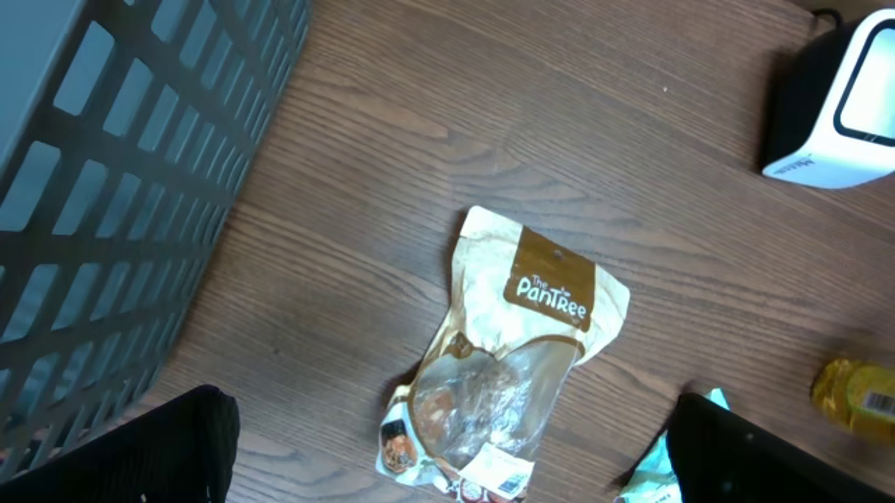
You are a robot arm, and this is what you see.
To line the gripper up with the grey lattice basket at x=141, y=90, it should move 0.111 m left and 0.053 m up.
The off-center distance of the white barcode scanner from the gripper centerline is 0.300 m right.
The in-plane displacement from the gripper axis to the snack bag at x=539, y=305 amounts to 0.066 m right and 0.108 m down.
